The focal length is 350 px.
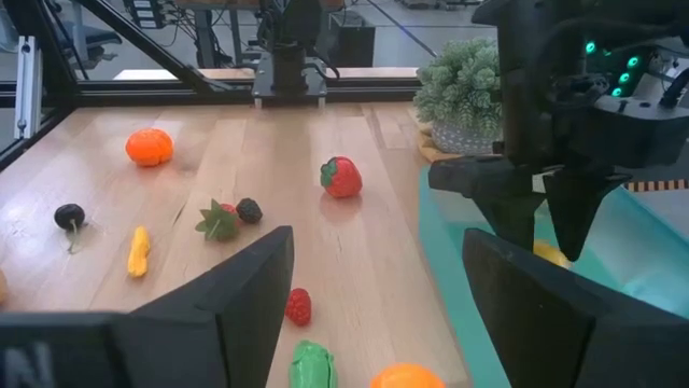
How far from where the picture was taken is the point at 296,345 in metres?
0.255

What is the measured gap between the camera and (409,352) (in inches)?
10.08

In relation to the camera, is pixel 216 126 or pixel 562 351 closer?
pixel 562 351

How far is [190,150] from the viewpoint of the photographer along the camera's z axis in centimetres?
47.2

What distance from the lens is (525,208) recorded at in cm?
25.1

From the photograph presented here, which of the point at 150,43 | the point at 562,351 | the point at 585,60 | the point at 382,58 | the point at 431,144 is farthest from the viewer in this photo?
the point at 382,58

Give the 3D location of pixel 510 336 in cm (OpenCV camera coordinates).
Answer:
(3.9, 3.4, 8.1)

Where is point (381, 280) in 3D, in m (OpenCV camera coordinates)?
(0.033, 0.078, 0.309)

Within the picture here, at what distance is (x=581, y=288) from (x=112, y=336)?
79 millimetres

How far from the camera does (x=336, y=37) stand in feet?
7.792

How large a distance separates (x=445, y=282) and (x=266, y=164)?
0.889 ft

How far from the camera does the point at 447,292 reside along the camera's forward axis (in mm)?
285

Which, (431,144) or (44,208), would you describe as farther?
(431,144)

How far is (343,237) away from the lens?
0.351m

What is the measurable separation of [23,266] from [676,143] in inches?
19.62

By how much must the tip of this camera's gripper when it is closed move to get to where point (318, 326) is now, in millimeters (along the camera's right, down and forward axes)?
(-31, 86, 162)

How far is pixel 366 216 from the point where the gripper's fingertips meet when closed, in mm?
269

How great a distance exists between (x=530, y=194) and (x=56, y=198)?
1.534ft

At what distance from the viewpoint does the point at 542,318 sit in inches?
2.78

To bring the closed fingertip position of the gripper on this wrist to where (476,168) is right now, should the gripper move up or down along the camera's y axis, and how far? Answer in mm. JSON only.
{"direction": "up", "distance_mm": 34}

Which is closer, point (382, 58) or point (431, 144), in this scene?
point (431, 144)

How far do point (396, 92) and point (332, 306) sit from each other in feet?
1.494

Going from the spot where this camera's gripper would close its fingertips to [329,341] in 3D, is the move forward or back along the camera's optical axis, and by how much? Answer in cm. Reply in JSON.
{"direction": "forward", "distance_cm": 15.2}

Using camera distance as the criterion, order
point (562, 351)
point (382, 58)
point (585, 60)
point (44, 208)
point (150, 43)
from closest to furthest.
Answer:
point (562, 351)
point (585, 60)
point (44, 208)
point (150, 43)
point (382, 58)

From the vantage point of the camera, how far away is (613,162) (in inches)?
8.65

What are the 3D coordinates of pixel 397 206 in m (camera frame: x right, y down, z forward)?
(0.061, 0.016, 0.394)

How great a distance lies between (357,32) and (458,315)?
8.222 feet
